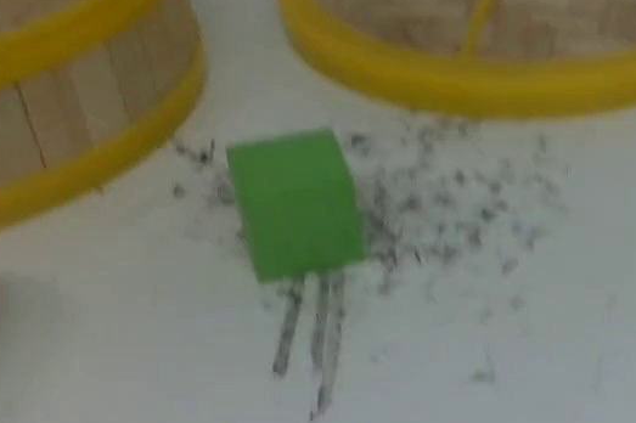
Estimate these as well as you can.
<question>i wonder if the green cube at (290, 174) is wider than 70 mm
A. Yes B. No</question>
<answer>B.</answer>
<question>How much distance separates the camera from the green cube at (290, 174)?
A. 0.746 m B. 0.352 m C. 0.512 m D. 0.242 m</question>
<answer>B.</answer>
